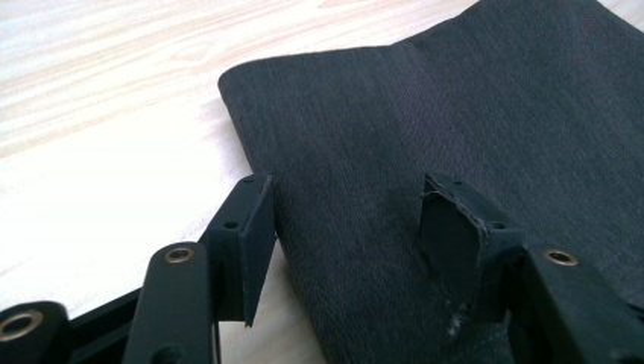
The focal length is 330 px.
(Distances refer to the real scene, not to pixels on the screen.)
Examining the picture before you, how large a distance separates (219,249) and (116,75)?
127 millimetres

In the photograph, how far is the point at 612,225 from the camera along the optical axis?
0.380 feet

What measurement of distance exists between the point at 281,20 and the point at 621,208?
0.174 meters

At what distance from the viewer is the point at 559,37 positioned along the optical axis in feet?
0.522

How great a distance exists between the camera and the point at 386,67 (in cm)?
15.6

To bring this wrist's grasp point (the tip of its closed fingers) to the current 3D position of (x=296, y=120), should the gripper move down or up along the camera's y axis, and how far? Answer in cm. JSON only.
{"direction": "up", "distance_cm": 2.6}

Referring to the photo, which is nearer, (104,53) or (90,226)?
(90,226)

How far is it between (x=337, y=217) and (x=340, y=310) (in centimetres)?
2.7

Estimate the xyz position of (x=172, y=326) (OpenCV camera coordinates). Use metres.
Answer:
(-0.024, 0.023, 0.052)

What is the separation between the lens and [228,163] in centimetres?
13.6

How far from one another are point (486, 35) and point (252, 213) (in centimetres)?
15.4

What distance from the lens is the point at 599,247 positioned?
110 millimetres

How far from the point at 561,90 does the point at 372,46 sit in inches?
3.50

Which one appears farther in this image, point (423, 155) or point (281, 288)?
point (423, 155)

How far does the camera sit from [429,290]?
0.308 feet

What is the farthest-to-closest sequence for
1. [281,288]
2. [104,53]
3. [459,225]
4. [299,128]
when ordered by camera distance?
1. [104,53]
2. [299,128]
3. [281,288]
4. [459,225]

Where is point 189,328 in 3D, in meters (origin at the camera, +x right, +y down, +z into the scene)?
(-0.021, 0.023, 0.052)

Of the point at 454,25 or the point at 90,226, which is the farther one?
the point at 454,25

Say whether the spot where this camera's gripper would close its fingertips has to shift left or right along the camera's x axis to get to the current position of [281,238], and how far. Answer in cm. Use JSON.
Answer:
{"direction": "left", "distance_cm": 2.2}

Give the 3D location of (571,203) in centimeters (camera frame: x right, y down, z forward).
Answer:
(9.3, 0.8, 12.1)

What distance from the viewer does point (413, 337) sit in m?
0.088

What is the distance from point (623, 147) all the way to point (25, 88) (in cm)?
25.7

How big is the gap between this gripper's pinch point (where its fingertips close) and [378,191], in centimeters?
1.0

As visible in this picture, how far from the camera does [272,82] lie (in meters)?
0.136

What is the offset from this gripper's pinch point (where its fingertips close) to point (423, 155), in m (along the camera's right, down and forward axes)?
(0.029, -0.012, 0.017)

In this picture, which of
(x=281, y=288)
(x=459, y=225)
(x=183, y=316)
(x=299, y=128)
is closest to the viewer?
(x=183, y=316)

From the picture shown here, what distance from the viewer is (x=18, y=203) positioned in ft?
0.400
